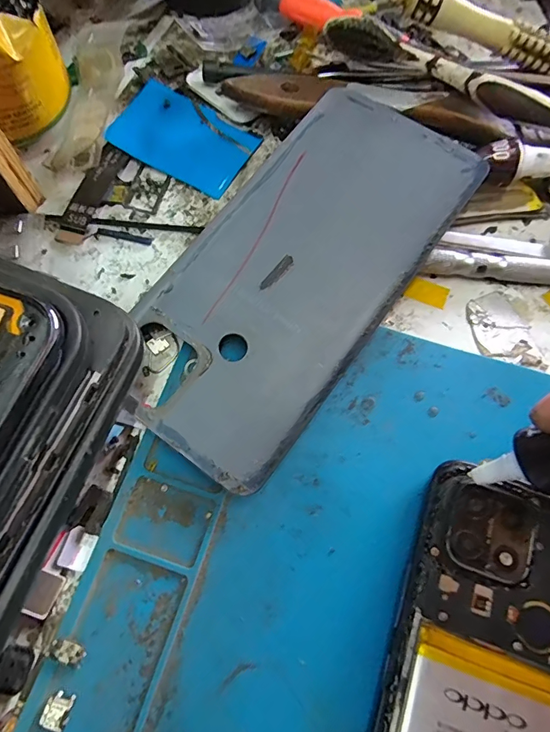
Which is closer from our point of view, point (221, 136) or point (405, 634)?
point (405, 634)

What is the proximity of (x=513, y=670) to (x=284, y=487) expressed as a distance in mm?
81

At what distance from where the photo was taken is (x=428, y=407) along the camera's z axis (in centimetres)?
14.9

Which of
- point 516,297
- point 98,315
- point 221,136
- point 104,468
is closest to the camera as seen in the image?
point 98,315

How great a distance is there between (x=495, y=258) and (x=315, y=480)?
109 millimetres

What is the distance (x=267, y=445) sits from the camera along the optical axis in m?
0.137

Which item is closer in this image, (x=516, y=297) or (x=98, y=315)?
(x=98, y=315)

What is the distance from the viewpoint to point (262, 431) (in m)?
0.138

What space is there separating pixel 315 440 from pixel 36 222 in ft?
0.465

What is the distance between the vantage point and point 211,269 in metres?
0.155

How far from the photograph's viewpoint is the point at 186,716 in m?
0.115

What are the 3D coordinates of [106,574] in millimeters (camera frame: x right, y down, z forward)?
(-52, 65, 128)

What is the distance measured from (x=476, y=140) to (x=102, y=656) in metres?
0.240

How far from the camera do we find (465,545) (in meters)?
0.125

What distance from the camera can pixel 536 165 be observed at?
0.566ft

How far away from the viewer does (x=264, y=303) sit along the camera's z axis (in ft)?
0.497

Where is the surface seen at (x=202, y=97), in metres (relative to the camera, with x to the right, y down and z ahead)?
(-0.033, -0.122, 0.195)

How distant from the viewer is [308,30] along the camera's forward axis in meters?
0.211

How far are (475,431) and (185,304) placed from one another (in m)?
0.111

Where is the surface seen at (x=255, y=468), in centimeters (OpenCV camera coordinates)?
(-0.6, 3.3, 13.4)

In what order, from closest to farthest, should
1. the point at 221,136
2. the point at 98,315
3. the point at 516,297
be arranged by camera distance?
the point at 98,315 → the point at 516,297 → the point at 221,136

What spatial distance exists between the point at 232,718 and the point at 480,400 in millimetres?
128
